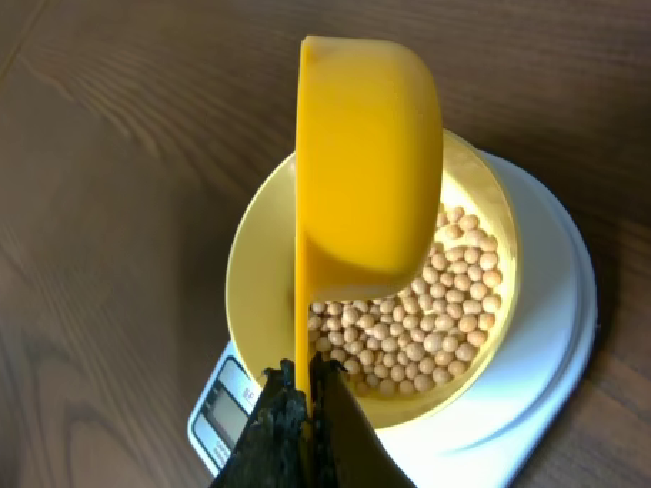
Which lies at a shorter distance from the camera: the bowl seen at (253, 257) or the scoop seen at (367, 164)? scoop
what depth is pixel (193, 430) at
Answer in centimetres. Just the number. 27.3
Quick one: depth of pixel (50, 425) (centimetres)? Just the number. 36.9
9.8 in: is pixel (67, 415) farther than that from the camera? Yes
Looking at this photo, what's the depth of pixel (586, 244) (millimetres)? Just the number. 214
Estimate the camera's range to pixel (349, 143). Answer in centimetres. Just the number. 9.4
